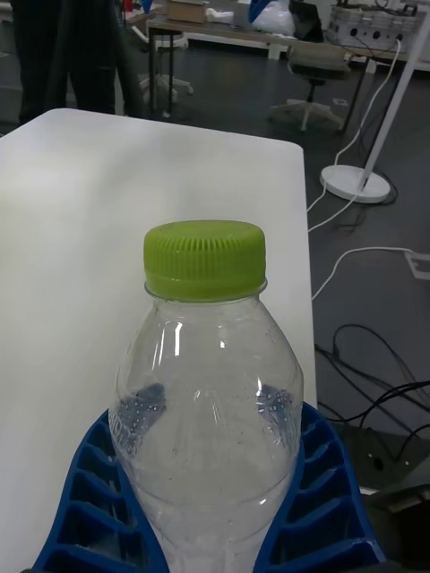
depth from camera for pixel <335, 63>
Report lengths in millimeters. 2836mm
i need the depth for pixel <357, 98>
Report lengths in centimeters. 381.3cm
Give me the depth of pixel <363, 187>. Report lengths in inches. 86.2in
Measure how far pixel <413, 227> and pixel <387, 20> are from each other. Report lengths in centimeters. 128.9cm
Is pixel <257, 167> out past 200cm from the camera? nope
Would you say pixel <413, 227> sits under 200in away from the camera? yep
